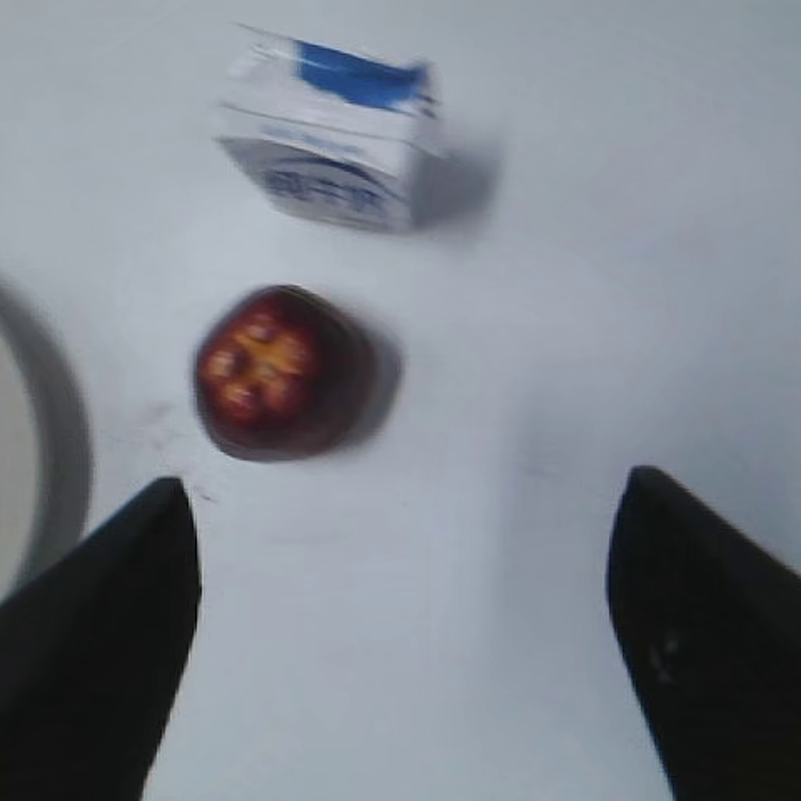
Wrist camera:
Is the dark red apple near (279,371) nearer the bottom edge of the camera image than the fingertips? no
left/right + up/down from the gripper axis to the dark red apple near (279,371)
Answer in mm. 40 mm to the left, then 41 mm down
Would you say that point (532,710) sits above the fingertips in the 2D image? no
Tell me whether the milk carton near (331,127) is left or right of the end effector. left
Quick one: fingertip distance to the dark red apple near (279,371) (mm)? 162 mm
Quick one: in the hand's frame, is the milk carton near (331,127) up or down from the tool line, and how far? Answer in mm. 36 mm up
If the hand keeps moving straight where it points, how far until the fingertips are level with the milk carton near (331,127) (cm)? 16.8 cm
